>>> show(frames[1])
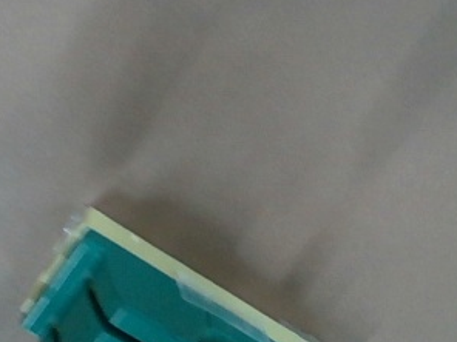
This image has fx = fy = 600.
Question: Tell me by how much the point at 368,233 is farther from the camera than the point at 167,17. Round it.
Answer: About 4 cm.

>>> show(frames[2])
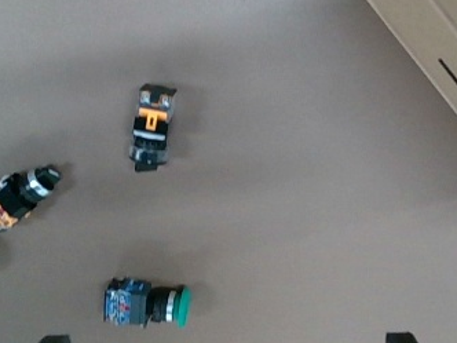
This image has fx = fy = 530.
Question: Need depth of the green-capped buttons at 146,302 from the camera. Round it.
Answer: Roughly 52 cm.

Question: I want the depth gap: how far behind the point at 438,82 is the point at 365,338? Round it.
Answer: by 10 cm

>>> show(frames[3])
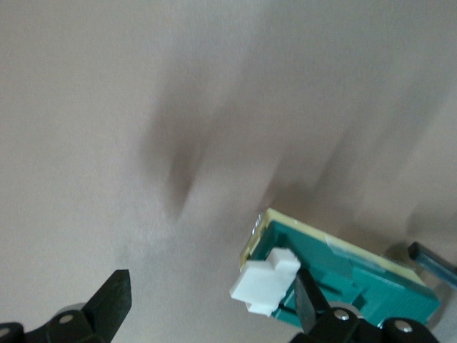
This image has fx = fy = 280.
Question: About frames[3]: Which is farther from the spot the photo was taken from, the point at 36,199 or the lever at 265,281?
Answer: The point at 36,199.

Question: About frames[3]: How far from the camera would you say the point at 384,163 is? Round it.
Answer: Estimated at 17 cm.

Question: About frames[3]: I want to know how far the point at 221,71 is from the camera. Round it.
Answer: 15 cm, roughly.

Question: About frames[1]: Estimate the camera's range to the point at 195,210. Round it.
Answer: That's 22 cm.

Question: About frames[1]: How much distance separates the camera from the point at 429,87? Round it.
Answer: Somewhere near 22 cm.

